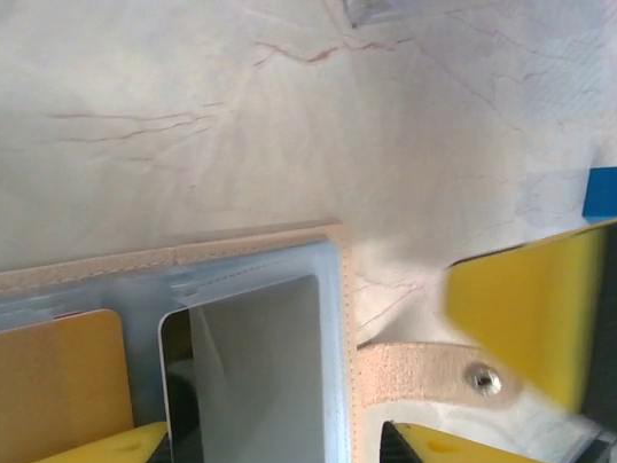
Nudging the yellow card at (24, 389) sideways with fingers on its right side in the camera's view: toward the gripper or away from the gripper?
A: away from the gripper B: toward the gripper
A
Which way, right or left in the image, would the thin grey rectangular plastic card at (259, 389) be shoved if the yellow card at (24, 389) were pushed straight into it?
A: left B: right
B
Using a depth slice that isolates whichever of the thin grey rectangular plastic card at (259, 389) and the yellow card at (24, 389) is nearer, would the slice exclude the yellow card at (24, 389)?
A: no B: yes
A
